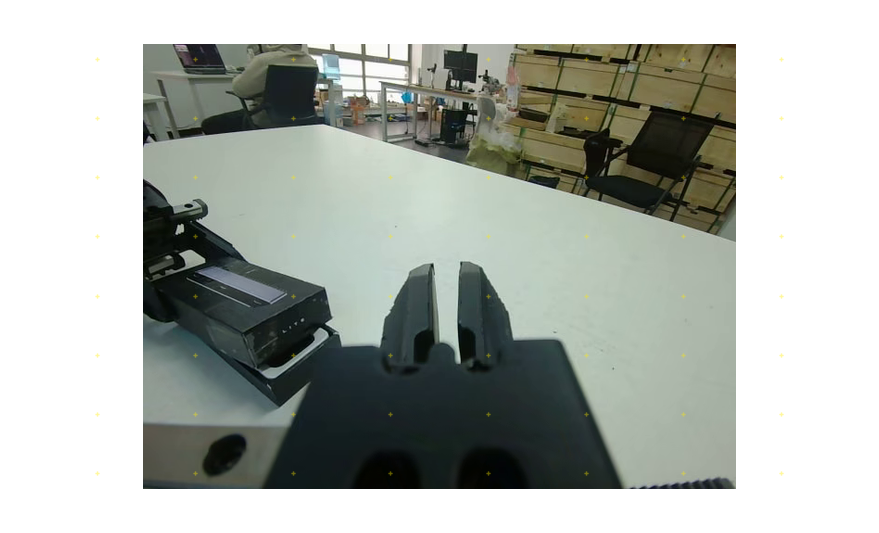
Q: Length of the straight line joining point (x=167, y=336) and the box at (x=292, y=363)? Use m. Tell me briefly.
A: Close to 0.1 meters.
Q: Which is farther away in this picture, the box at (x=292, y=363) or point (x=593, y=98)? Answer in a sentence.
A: It would be point (x=593, y=98).
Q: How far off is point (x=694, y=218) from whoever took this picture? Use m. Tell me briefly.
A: Close to 2.2 meters.
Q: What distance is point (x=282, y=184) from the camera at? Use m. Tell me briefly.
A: 0.4 meters, roughly.
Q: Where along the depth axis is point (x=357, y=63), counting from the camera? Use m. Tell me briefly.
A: Somewhere near 4.4 meters.
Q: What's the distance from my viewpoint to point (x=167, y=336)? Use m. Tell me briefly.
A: Looks like 0.2 meters.
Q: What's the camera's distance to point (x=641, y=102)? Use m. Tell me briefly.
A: Estimated at 2.2 meters.
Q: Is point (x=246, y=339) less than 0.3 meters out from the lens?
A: Yes
